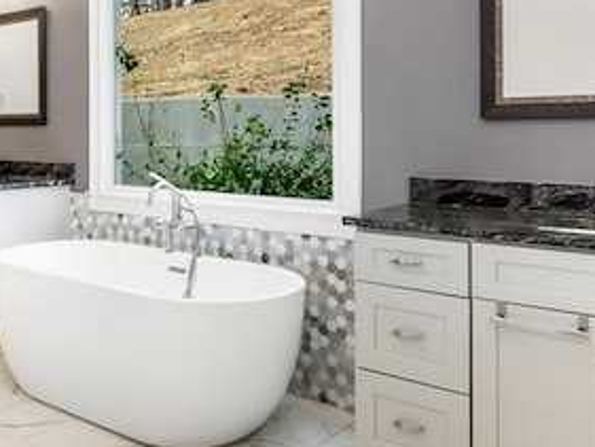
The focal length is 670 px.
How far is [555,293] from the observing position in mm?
1909

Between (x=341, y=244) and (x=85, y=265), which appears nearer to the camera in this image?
(x=341, y=244)

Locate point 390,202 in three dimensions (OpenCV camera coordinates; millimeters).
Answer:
(337, -89, 2602)

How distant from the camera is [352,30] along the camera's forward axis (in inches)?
102

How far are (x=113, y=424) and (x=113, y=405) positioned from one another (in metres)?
0.09

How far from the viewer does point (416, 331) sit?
2.14 metres

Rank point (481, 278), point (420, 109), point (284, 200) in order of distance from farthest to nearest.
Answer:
point (284, 200)
point (420, 109)
point (481, 278)

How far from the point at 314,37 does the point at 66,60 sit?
152 cm

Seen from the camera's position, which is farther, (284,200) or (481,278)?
(284,200)

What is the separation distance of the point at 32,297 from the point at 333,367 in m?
1.22

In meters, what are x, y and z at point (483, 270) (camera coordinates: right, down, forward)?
(0.51, 0.12, 2.00)

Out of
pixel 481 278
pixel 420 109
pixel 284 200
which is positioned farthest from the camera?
pixel 284 200

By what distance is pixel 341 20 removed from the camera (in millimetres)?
2623

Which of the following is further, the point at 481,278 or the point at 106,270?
the point at 106,270

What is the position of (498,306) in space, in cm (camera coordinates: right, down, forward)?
(54, 22, 200)

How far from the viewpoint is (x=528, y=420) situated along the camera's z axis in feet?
6.53

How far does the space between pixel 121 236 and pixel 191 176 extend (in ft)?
1.63

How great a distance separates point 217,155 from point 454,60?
1.27 metres

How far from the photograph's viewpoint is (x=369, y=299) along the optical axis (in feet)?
7.24

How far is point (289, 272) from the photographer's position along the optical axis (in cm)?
262

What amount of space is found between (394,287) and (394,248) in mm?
116

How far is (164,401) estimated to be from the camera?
2.34 meters

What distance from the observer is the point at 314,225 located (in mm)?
2772
